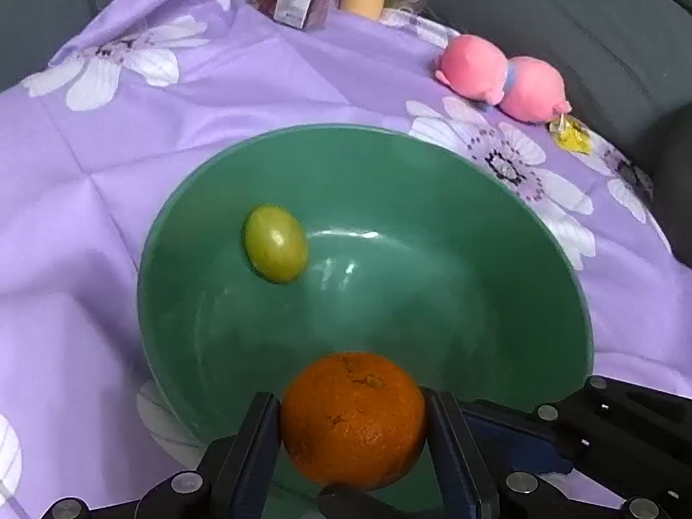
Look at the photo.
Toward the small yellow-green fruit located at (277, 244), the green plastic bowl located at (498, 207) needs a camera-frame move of 12.3 cm left, 2.2 cm down and 0.5 cm back.
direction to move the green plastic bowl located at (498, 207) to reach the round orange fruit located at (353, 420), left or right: left
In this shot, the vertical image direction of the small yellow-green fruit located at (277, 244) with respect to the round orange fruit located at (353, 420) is up.
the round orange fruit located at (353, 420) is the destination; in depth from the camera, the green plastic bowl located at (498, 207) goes closer
